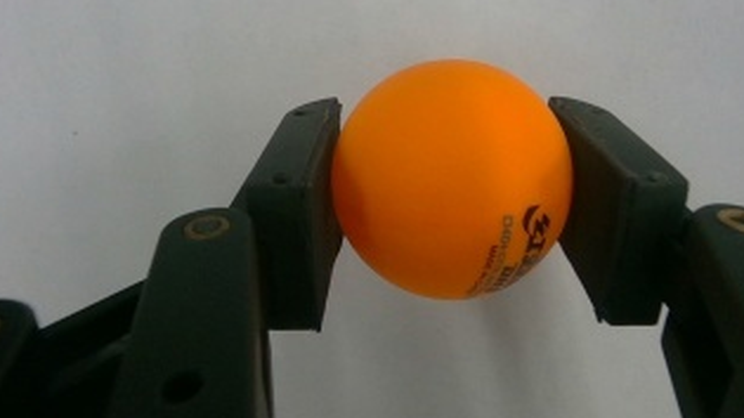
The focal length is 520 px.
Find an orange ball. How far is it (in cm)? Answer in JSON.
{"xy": [452, 164], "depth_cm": 8.1}
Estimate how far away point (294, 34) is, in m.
0.135
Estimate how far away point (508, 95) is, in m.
0.088
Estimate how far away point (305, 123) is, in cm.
9.7
